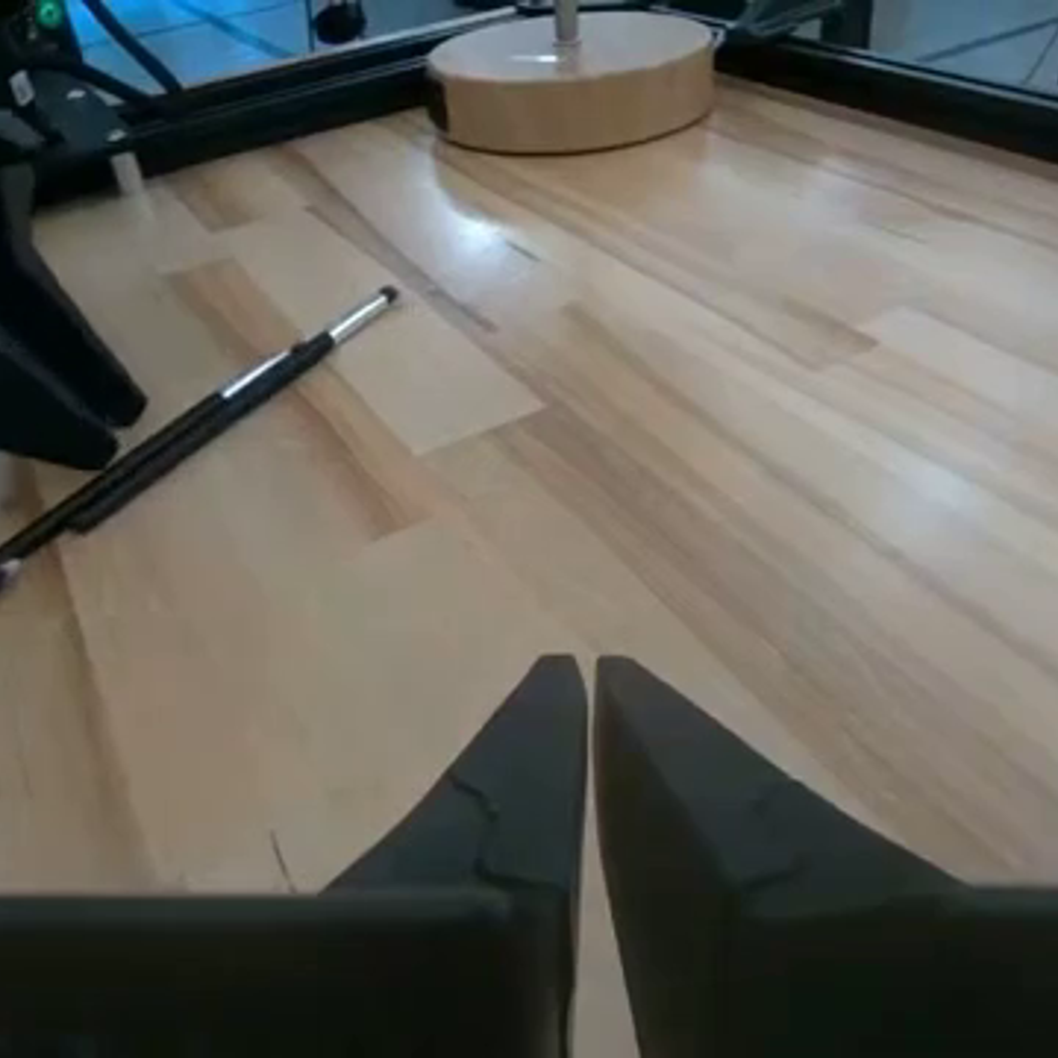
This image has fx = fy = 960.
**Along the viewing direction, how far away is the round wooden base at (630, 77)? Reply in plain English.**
Looking through the camera, the round wooden base at (630, 77) is about 41.9 cm away.

